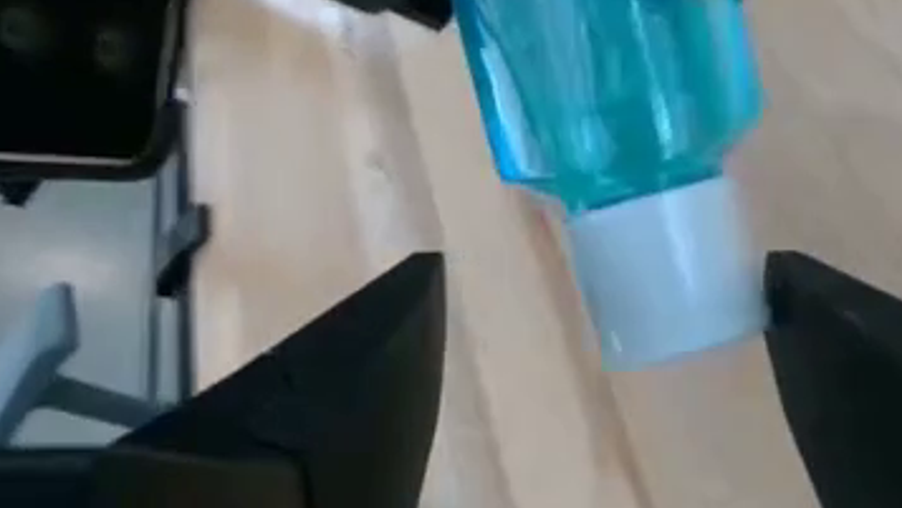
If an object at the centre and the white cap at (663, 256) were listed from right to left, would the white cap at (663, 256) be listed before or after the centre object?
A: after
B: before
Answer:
B
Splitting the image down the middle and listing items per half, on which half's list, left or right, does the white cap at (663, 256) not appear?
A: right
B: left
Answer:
B
